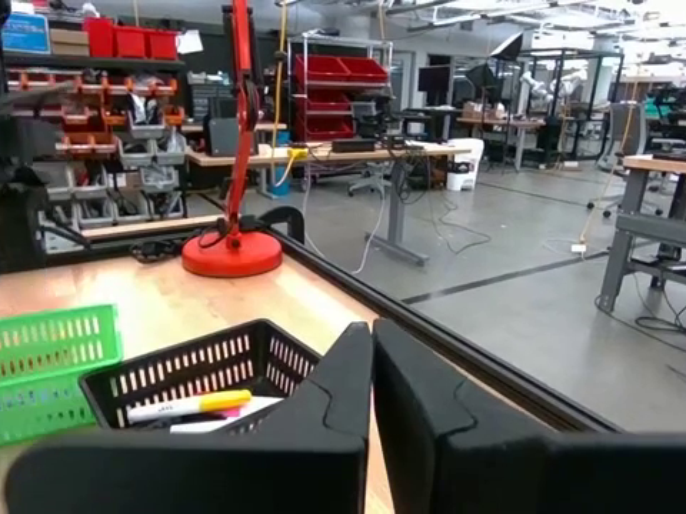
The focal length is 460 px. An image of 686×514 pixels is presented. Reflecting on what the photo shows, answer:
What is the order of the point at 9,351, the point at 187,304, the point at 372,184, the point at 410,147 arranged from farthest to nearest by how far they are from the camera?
1. the point at 372,184
2. the point at 410,147
3. the point at 187,304
4. the point at 9,351

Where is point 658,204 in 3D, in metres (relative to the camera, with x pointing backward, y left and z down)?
(-2.478, -1.629, -0.270)

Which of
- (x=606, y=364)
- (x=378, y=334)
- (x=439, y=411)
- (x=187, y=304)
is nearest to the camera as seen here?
(x=439, y=411)

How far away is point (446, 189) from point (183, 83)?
317.7 centimetres

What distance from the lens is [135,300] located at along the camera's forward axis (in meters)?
0.550

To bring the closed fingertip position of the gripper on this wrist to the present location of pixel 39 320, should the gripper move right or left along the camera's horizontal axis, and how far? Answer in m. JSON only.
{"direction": "left", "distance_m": 0.267}

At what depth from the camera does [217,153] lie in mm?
2432

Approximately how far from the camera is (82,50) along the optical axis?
1.945 metres

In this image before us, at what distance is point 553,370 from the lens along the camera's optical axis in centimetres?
191.8

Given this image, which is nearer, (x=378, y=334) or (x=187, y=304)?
(x=378, y=334)

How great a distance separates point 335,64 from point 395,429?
5181 millimetres

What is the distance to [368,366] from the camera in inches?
3.17

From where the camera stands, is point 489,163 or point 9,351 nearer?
point 9,351

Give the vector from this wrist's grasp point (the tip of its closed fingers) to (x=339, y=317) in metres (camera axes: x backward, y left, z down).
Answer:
(-0.419, 0.010, 0.050)

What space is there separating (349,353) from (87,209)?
2396 millimetres

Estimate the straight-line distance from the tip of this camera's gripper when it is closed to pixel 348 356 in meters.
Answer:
0.026

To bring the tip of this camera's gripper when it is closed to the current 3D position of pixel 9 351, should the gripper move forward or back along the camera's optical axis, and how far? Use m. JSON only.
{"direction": "forward", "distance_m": 0.269}

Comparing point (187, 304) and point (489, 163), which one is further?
point (489, 163)

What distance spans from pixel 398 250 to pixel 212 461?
3164mm

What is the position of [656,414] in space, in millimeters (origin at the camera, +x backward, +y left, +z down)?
(-1669, -1094, 552)

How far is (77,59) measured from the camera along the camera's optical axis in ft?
6.279

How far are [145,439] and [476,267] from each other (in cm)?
306.0

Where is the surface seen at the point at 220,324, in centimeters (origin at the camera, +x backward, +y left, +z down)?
(-50.4, 13.4, 7.4)

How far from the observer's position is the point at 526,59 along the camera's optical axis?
5.265 metres

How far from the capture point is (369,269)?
290.9 cm

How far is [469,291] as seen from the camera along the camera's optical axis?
261.3 centimetres

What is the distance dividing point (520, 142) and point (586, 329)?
3.665 m
